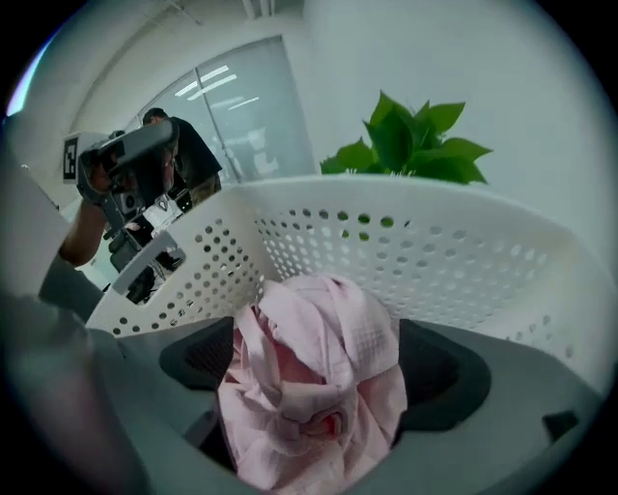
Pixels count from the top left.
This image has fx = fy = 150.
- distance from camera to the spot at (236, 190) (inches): 6.7
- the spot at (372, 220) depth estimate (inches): 4.6
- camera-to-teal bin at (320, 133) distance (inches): not found
